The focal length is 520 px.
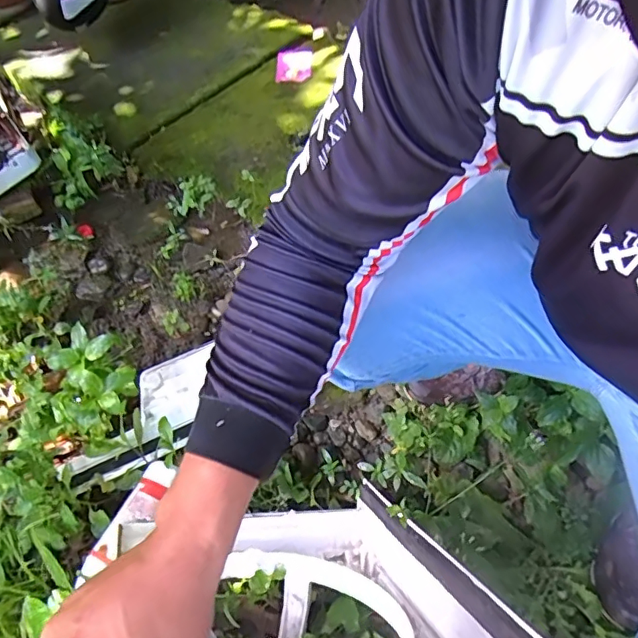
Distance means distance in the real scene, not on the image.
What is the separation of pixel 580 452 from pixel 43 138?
1176 mm

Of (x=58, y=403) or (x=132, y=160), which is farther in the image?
(x=132, y=160)

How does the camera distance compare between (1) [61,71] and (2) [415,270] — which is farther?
(1) [61,71]

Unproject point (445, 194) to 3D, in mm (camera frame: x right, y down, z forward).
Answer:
(78, -77, 318)

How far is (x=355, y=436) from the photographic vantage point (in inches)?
31.34

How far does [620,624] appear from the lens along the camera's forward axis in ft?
1.959

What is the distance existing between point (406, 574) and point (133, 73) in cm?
128.4

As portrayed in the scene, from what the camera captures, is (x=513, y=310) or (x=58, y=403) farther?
(x=58, y=403)

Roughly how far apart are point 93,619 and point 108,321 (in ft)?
2.470

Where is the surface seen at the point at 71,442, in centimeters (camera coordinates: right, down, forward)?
(-39.5, 19.7, 82.2)

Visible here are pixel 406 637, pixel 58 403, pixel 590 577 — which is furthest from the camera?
pixel 58 403

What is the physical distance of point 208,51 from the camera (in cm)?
133.0

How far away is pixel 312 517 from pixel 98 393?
1.129 feet

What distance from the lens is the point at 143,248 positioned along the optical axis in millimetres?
1062

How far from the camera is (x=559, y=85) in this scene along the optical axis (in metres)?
0.215

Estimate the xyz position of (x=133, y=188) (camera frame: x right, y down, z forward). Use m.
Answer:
(-0.412, -0.290, 1.146)

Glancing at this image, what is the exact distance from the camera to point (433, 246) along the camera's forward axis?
45.5cm

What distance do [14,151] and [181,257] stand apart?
39.1 cm

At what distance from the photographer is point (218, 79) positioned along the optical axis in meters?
1.272

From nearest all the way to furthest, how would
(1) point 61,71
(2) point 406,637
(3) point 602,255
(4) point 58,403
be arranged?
1. (3) point 602,255
2. (2) point 406,637
3. (4) point 58,403
4. (1) point 61,71

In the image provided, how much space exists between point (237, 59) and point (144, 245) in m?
0.589

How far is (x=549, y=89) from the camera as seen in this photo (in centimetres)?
21.8

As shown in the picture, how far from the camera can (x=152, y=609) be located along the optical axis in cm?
29.1
